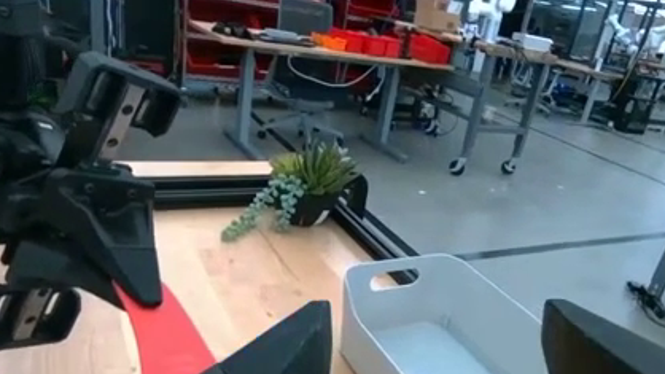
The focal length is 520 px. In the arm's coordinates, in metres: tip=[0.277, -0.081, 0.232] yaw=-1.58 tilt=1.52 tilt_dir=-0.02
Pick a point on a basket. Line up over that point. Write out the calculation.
Basket: at (441, 347)
Going straight down, the gripper lands: below the picture
Error right in the picture: about 0.085 m
Error up in the picture: about 0.332 m
Picture right, in the arm's axes = (cos(yaw), sin(yaw)) = (cos(-1.58), sin(-1.58)) = (-0.009, -1.000)
Picture up, in the arm's axes = (-sin(yaw), cos(yaw)) = (1.000, -0.009)
Move = error right * picture right + error up * picture up = 0.085 * (-0.009, -1.000) + 0.332 * (1.000, -0.009) = (0.331, -0.088) m
New position = tip + move = (0.277, -0.081) + (0.331, -0.088) = (0.608, -0.169) m
Distance to move = sqrt(0.331^2 + (-0.088)^2) = 0.342 m
Already lined up (within 0.02 m)? 0.342 >= 0.02, so no
